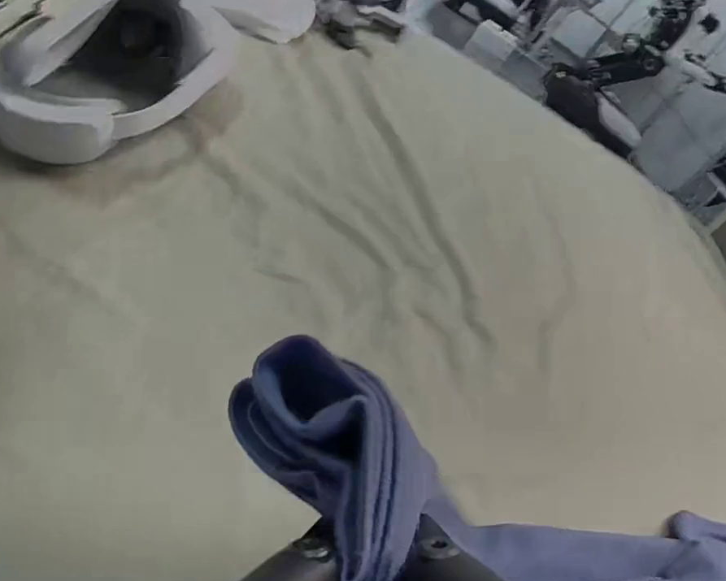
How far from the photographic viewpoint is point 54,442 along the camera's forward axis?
0.722 ft

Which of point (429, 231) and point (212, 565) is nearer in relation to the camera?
point (212, 565)

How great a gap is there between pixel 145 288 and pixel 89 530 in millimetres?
168

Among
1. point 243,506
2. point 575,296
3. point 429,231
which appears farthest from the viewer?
point 575,296

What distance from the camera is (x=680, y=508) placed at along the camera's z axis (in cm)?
41.6

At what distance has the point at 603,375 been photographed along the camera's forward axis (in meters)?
0.488

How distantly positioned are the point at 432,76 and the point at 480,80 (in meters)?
0.193

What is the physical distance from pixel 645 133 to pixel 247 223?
3.850m

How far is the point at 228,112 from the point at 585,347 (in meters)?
0.488

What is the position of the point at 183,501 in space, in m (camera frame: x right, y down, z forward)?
(-0.105, 0.120, 0.235)

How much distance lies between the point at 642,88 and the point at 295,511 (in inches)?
174.67

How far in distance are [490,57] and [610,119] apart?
1.094 meters

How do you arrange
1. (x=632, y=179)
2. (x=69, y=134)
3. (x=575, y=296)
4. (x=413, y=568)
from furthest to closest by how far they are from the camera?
(x=632, y=179) > (x=575, y=296) > (x=69, y=134) > (x=413, y=568)

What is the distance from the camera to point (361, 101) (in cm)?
60.8

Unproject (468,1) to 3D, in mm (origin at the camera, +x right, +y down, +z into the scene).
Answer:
(873, -2488, 3392)

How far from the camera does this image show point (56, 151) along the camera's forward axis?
302mm

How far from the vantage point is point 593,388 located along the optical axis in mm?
463

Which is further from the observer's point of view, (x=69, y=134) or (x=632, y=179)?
(x=632, y=179)

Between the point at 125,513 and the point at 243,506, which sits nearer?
the point at 125,513

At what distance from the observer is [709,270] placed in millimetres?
967

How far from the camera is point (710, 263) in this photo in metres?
1.013

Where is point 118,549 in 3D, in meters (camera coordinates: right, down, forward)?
(-0.135, 0.139, 0.202)

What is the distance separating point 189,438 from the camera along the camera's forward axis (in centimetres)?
25.9
